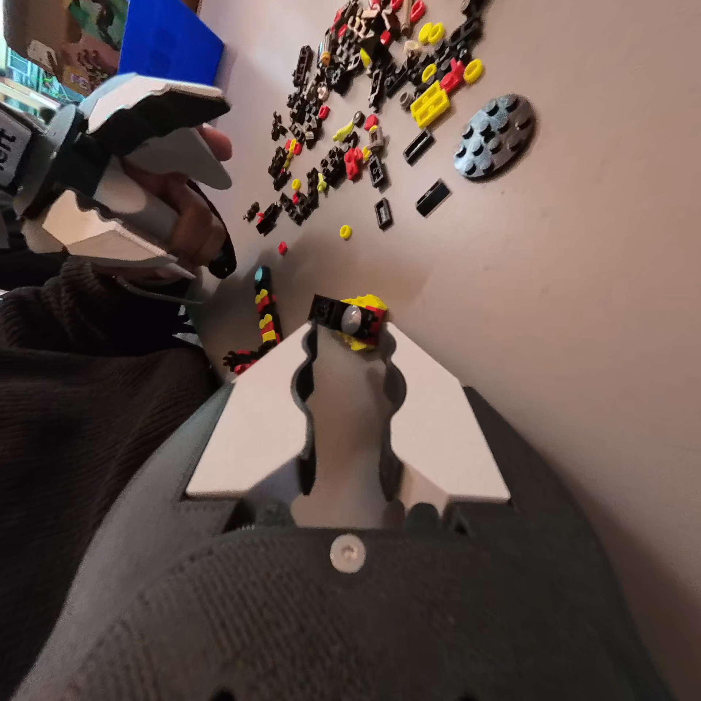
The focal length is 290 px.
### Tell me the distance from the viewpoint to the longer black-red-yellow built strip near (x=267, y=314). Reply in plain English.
The estimated depth of the longer black-red-yellow built strip near (x=267, y=314) from the camera is 23.1 cm.

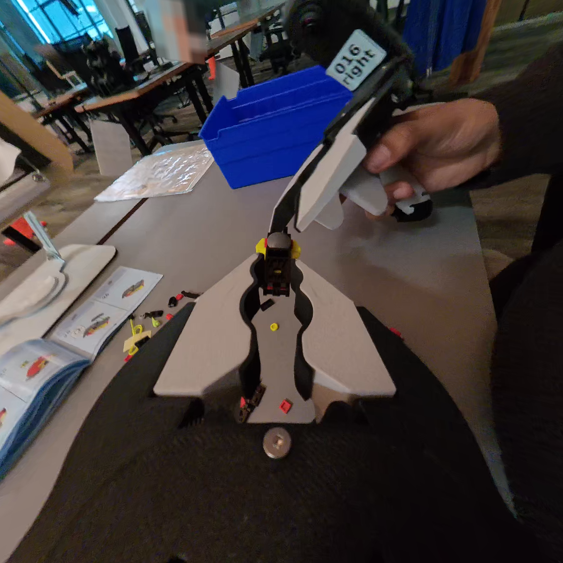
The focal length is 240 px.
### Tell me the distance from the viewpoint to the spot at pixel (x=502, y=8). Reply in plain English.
The estimated depth of the spot at pixel (x=502, y=8) from the camera is 262.7 cm.

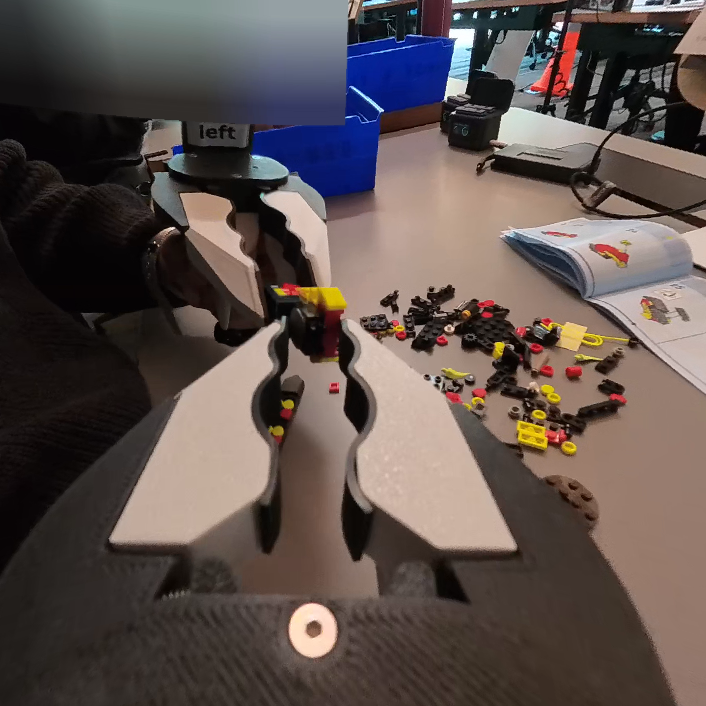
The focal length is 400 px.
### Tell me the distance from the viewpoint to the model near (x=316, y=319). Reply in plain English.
The estimated depth of the model near (x=316, y=319) from the camera is 14.4 cm.

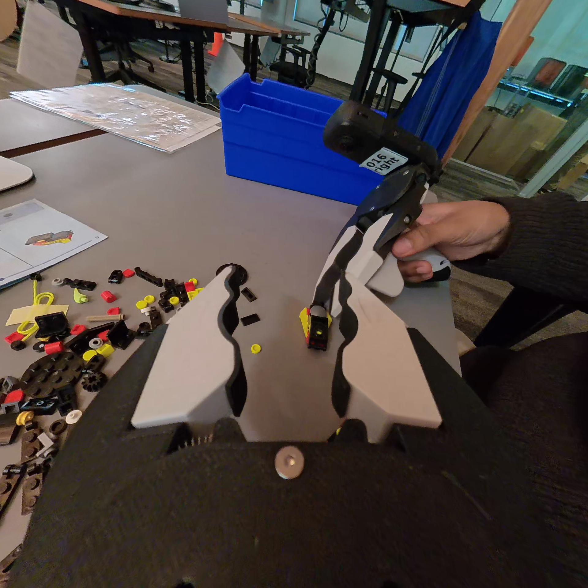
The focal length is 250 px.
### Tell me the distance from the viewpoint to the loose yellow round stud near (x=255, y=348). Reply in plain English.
The estimated depth of the loose yellow round stud near (x=255, y=348) from the camera is 21.0 cm.

